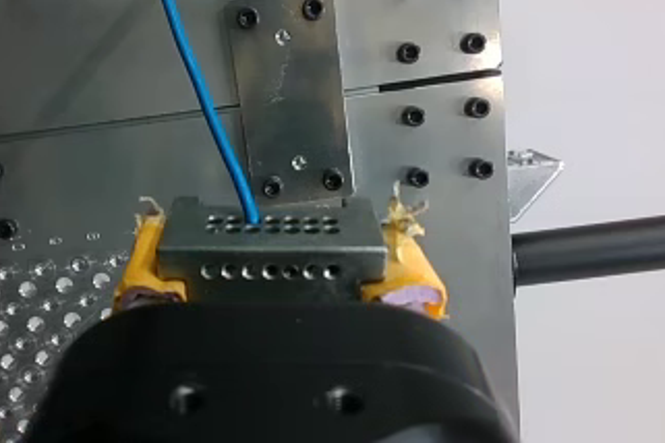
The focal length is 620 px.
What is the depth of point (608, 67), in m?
0.341
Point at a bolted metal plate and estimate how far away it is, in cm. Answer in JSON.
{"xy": [284, 46], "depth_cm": 29.5}
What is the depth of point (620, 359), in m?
0.368
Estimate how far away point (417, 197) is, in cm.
31.5
